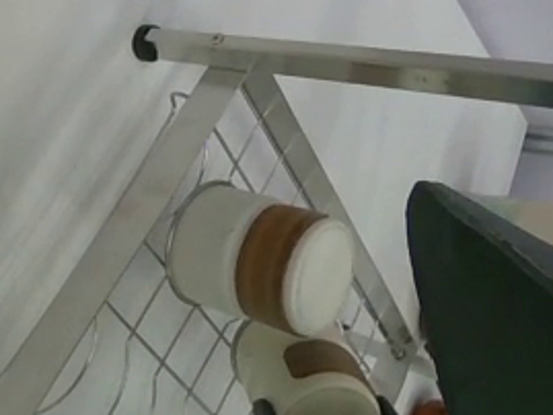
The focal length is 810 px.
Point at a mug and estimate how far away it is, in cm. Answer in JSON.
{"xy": [249, 255], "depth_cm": 43.0}
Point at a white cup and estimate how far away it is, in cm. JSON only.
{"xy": [317, 389], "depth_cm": 44.0}
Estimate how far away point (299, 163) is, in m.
0.543
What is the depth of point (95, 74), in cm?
47.7
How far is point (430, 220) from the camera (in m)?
0.136
